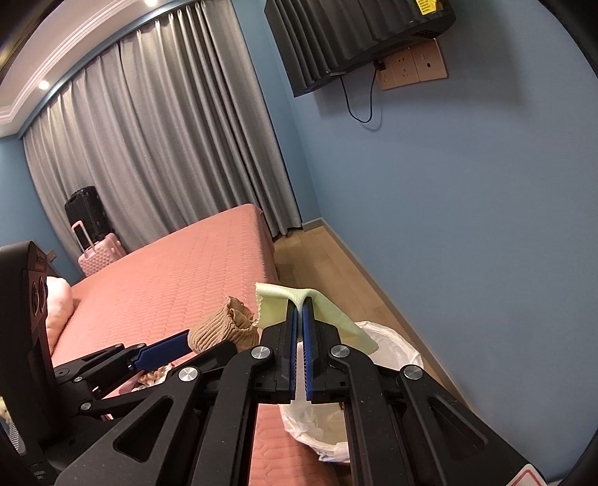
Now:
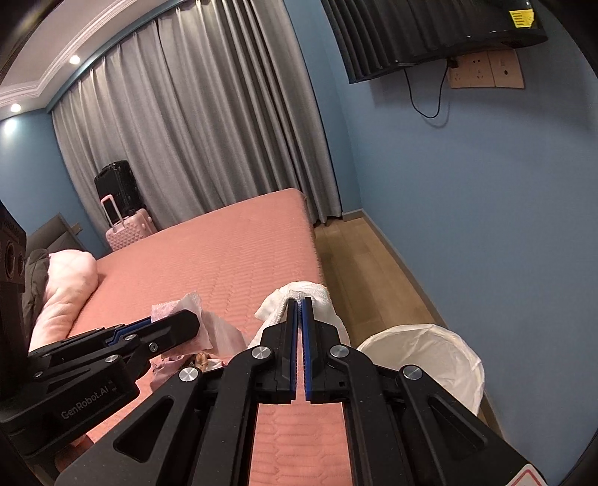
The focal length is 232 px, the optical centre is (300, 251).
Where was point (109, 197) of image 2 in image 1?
[79, 223]
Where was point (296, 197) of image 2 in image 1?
[250, 213]
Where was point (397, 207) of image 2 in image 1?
[349, 213]
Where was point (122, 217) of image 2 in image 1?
[93, 242]
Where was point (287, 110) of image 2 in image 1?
[241, 127]
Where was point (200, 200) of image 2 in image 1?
[164, 222]
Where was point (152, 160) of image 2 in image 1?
[117, 185]
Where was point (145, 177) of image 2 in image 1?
[112, 201]
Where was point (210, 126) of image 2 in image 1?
[169, 148]
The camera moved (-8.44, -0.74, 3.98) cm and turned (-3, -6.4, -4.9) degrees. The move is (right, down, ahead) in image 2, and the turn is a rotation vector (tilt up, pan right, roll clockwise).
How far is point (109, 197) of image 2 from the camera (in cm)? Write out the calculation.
Match in image 1: (79, 223)
Lens distortion: too large to triangulate
Estimated depth ~ 130.9 cm
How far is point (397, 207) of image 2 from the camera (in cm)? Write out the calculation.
Match in image 1: (349, 213)
Lens distortion: too large to triangulate
Estimated depth ~ 107.5 cm
